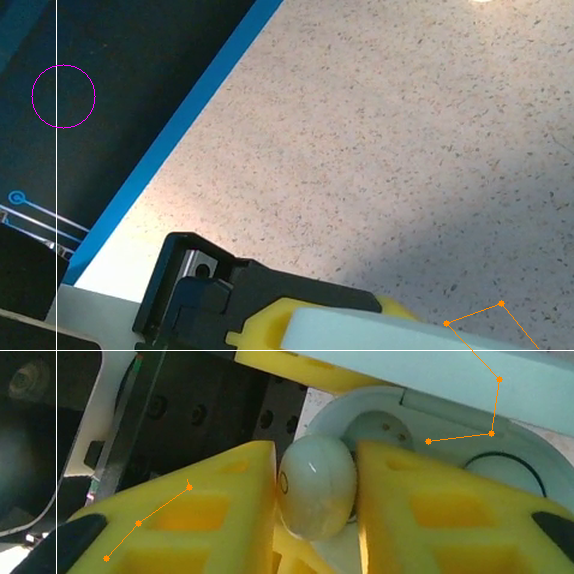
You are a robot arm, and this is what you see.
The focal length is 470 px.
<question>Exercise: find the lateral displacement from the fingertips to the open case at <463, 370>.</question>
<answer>About 19 millimeters right.</answer>
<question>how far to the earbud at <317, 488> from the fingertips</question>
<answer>The gap is 11 millimeters.</answer>
